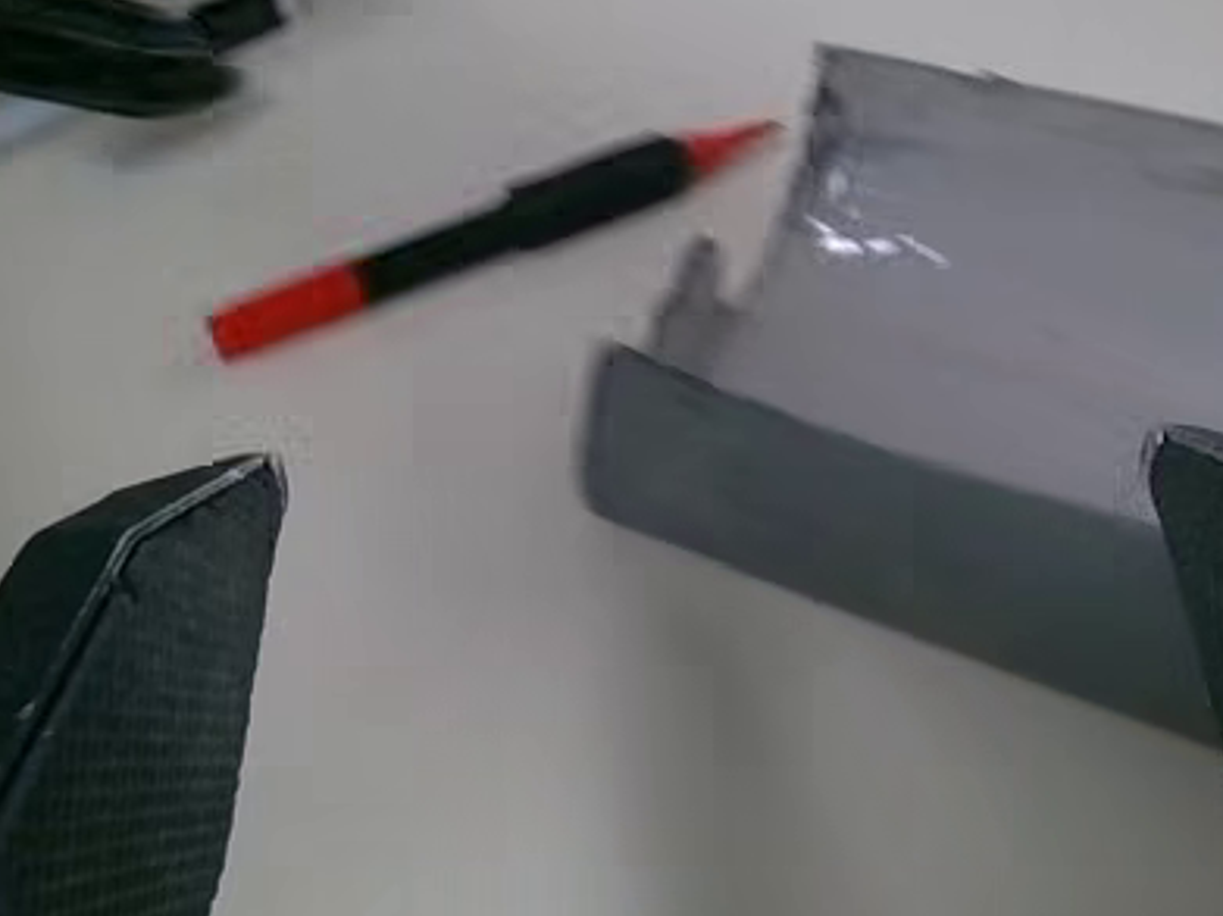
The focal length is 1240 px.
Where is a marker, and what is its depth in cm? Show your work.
Position in the image: (545, 211)
Opposite edges: (210, 333), (777, 126)
Apparent size = sqrt((777 - 210)^2 + (333 - 126)^2) = 604 px
True size ≈ 13.9 cm
Depth = focal length * true size / apparent size = 1240 * 13.9 / 604 = 28.5 cm
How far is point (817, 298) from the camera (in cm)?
25.2
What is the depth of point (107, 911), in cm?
6.6
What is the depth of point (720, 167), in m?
0.29
